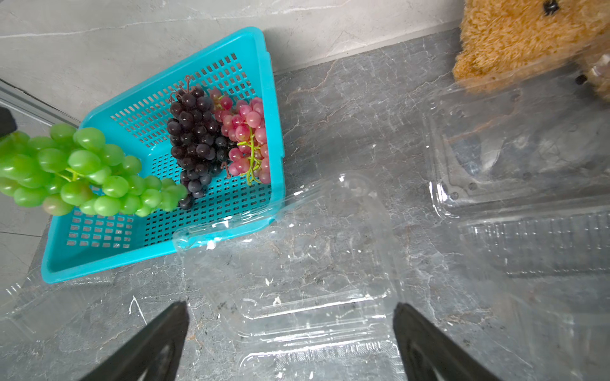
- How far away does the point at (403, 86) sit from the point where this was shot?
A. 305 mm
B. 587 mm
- A
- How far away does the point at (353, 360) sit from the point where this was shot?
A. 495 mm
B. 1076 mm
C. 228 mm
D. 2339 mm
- C
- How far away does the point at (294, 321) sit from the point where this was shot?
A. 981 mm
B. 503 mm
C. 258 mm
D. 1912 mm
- C
